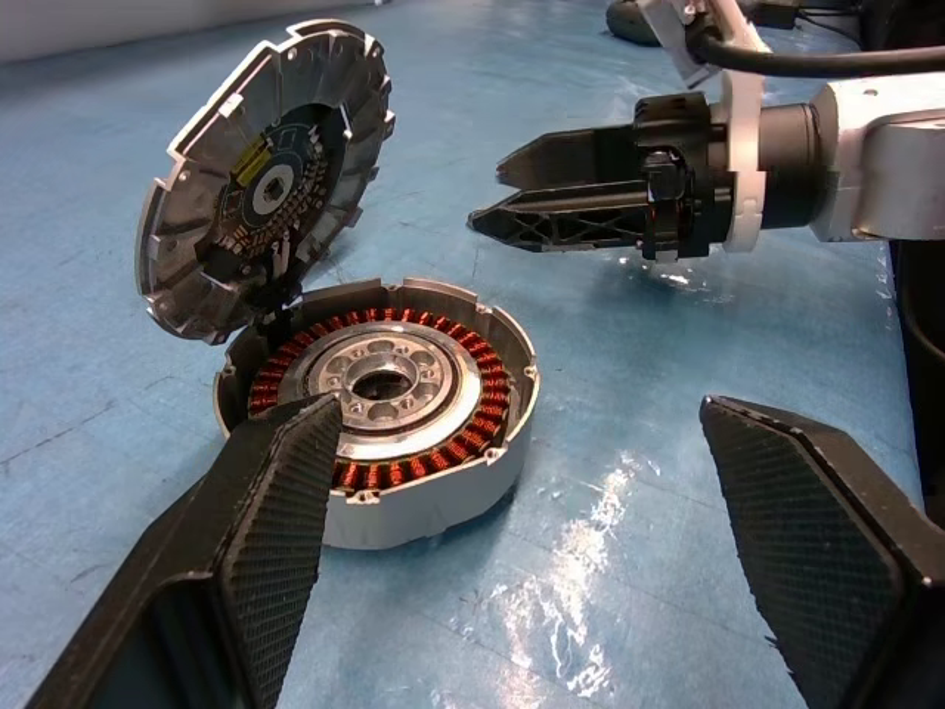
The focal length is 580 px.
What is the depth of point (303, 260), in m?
0.180
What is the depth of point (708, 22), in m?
0.178
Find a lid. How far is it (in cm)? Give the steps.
Position in the image: (273, 169)
Edges: (154, 318), (375, 41)
Size in the image = √((375 - 154)² + (318 - 41)²) = 354 px
Real size ≈ 8.6 cm
Depth = focal length × real size / size in the image = 580 × 8.6 / 354 = 14.1 cm
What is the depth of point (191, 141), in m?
0.111
